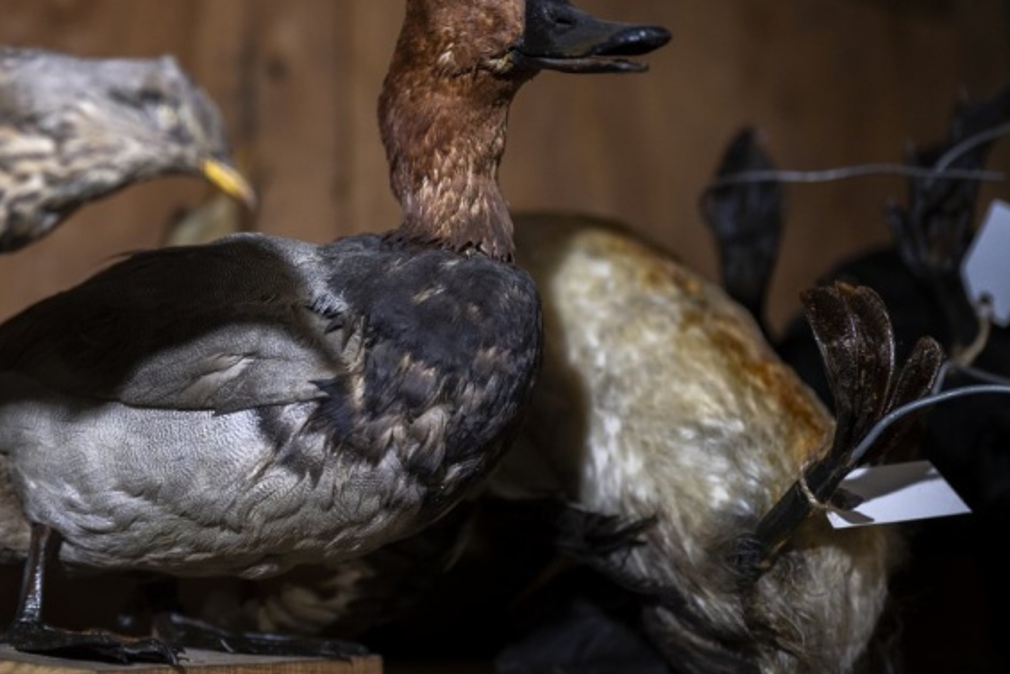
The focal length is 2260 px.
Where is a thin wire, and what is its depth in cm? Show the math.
Location: (853, 172)
Edge pixels: (707, 186), (1003, 172)
Size in pixels = sqrt((1003 - 707)^2 + (186 - 172)^2) = 296 px
Real size: about 13.0 cm
Depth = focal length * real size / size in pixels = 2260 * 13.0 / 296 = 99.3 cm
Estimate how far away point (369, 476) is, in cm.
77.6
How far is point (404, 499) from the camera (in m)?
0.784
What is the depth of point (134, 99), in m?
0.696
